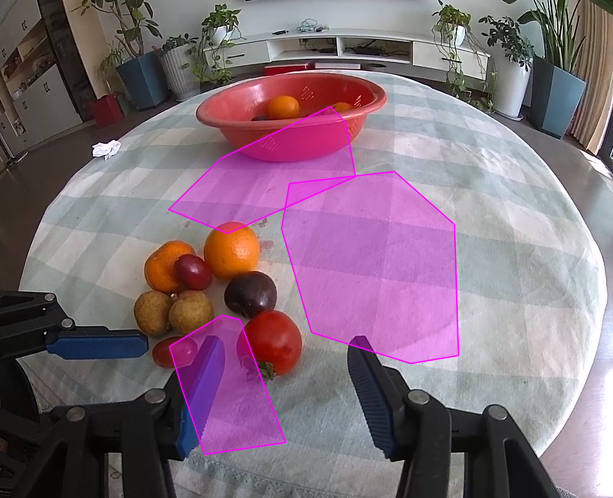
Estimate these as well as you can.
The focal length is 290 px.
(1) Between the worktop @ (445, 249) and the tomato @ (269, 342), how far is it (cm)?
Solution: 13.8 cm
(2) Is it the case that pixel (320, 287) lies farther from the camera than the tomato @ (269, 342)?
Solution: yes
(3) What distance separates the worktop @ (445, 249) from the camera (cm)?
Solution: 18.5 cm
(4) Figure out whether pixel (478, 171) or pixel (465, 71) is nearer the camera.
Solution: pixel (478, 171)
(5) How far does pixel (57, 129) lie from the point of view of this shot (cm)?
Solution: 247.6 cm
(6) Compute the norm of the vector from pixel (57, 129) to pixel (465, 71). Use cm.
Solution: 451.7 cm
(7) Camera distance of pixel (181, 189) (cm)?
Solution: 26.2 cm
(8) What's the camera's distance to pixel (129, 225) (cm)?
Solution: 23.3 cm
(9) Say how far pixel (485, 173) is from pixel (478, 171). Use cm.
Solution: 1.0 cm
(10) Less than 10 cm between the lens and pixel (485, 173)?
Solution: no
